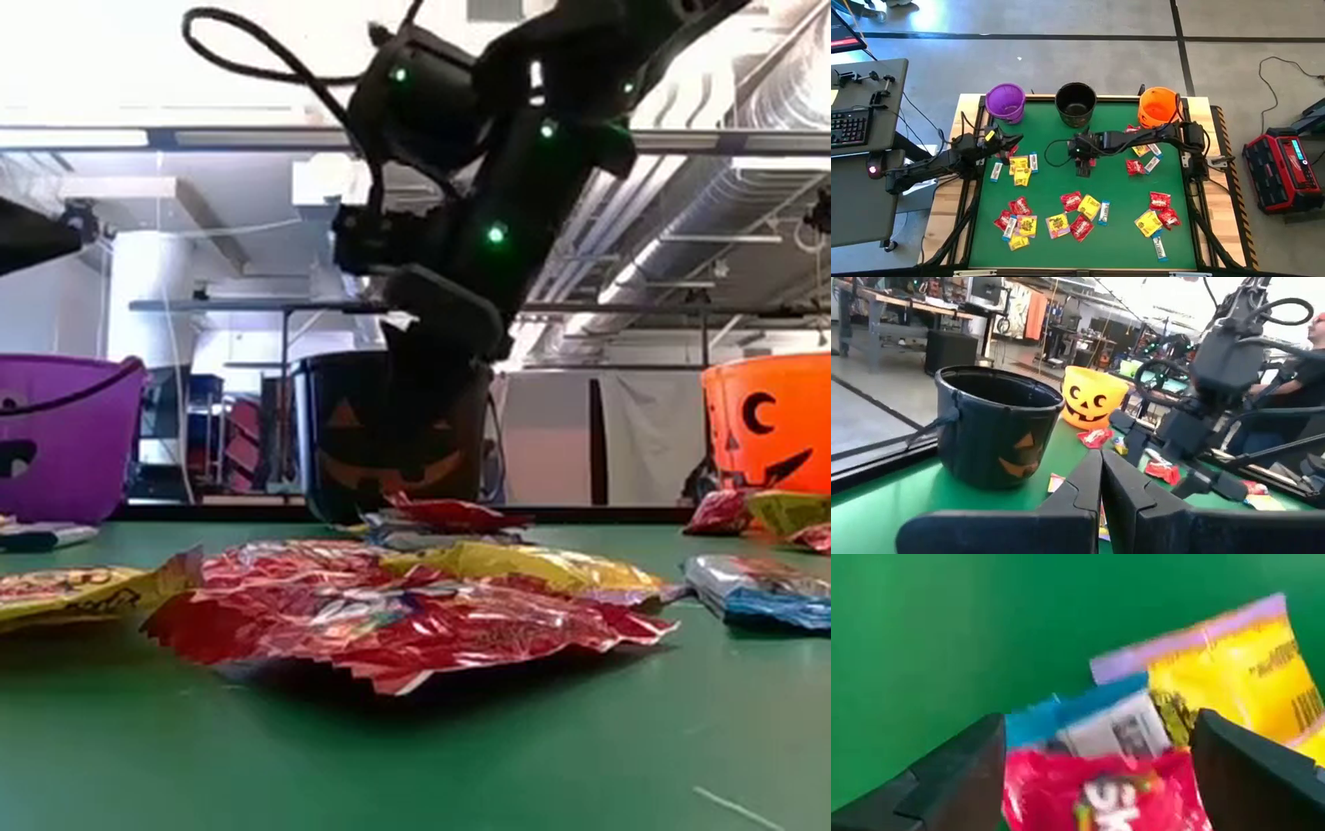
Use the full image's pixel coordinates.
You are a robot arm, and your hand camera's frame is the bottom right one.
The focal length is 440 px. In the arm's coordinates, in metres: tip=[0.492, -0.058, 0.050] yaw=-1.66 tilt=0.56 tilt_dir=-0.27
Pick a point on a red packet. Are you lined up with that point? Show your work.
Red packet: pixel (1111, 815)
Where the gripper would land: (1081, 732)
Error right in the picture ~ 0.007 m
Error up in the picture ~ -0.024 m
Picture right, in the arm's axes = (cos(yaw), sin(yaw)) = (cos(-1.66), sin(-1.66)) = (-0.089, -0.996)
Picture up, in the arm's axes = (-sin(yaw), cos(yaw)) = (0.996, -0.089)
Move = error right * picture right + error up * picture up = 0.007 * (-0.089, -0.996) + (-0.024) * (0.996, -0.089) = (-0.025, -0.005) m
Target = tip + move = (0.492, -0.058) + (-0.025, -0.005) = (0.467, -0.063) m
Length of the move = sqrt((-0.025)**2 + (-0.005)**2) = 0.025 m
Lined up (within 0.02 m)? 0.025 >= 0.02, so no
